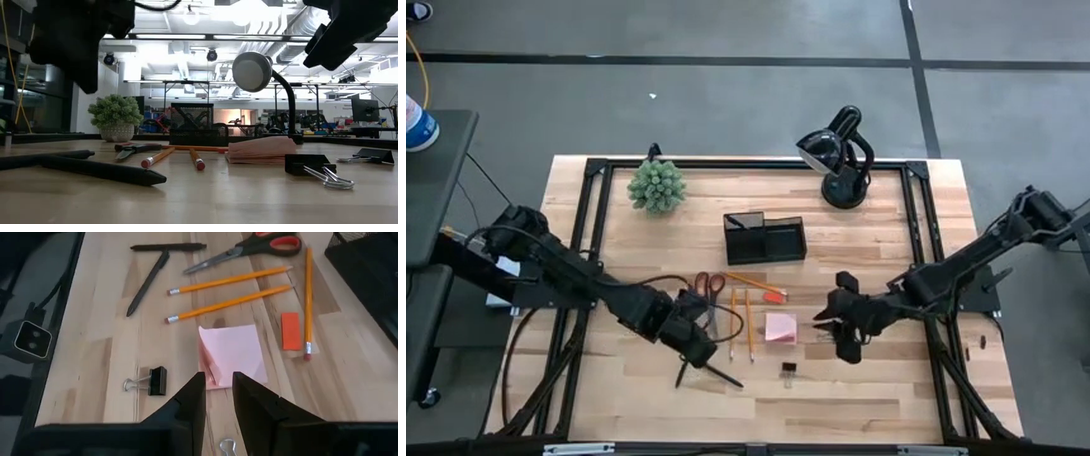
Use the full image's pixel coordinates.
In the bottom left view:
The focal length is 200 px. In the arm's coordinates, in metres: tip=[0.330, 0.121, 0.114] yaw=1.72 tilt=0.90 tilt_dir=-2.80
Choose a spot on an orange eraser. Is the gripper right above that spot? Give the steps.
Orange eraser: pixel (290, 330)
Spot straight below the gripper: (239, 417)
Gap right in the picture ≈ 0.070 m
Gap up in the picture ≈ 0.098 m
Picture right, in the arm's axes = (cos(yaw), sin(yaw)) = (cos(1.72), sin(1.72)) = (-0.149, 0.989)
Picture up, in the arm's axes = (-sin(yaw), cos(yaw)) = (-0.989, -0.149)
Move = gap right × picture right + gap up × picture up = 0.070 × (-0.149, 0.989) + 0.098 × (-0.989, -0.149) = (-0.107, 0.055) m
Goal = tip + move = (0.330, 0.121) + (-0.107, 0.055) = (0.223, 0.176) m
Length of the move = √((-0.107)² + 0.055²) = 0.120 m
Lined up (within 0.02 m)? 0.120 ≥ 0.02, so no
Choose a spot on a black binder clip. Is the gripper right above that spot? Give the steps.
Black binder clip: pixel (155, 381)
Spot straight below the gripper: (239, 417)
Gap right in the picture ≈ -0.094 m
Gap up in the picture ≈ 0.041 m
Picture right, in the arm's axes = (cos(yaw), sin(yaw)) = (cos(1.72), sin(1.72)) = (-0.149, 0.989)
Picture up, in the arm's axes = (-sin(yaw), cos(yaw)) = (-0.989, -0.149)
Move = gap right × picture right + gap up × picture up = -0.094 × (-0.149, 0.989) + 0.041 × (-0.989, -0.149) = (-0.027, -0.099) m
Goal = tip + move = (0.330, 0.121) + (-0.027, -0.099) = (0.303, 0.022) m
Length of the move = √((-0.027)² + (-0.099)²) = 0.103 m
Lined up (within 0.02 m)? 0.103 ≥ 0.02, so no
